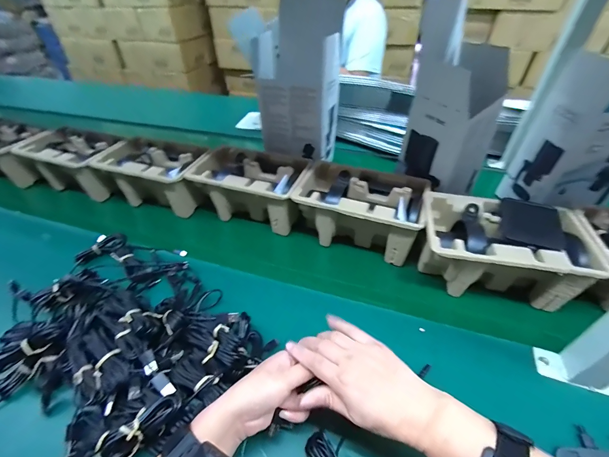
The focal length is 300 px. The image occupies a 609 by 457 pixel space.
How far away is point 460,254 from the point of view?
43.0cm

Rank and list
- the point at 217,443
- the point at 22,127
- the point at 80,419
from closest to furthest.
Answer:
the point at 217,443
the point at 80,419
the point at 22,127

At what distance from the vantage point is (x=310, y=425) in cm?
35.5

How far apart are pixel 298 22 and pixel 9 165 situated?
805mm

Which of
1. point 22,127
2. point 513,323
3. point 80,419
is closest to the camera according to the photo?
point 80,419

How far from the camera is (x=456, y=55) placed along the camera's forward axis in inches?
23.31

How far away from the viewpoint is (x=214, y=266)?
55.5cm

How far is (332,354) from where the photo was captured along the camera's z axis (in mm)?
311

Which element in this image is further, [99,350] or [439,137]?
[439,137]

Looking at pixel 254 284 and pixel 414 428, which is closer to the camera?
pixel 414 428

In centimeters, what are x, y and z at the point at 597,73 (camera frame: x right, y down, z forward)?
(45.0, -23.7, 48.7)

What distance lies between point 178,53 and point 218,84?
0.326m

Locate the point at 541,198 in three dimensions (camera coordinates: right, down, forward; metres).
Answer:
(0.448, -0.056, 0.591)

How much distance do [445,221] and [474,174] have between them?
6.98 inches

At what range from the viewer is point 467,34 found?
5.415 ft

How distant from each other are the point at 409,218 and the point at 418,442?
0.337m

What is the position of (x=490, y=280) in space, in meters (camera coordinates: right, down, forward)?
(0.303, 0.085, 0.503)

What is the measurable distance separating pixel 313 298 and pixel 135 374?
0.292 meters

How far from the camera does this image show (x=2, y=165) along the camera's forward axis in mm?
753

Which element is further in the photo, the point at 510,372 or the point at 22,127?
the point at 22,127

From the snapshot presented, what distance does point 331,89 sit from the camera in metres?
0.683

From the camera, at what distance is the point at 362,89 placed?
0.834 meters

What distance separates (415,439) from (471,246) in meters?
0.299
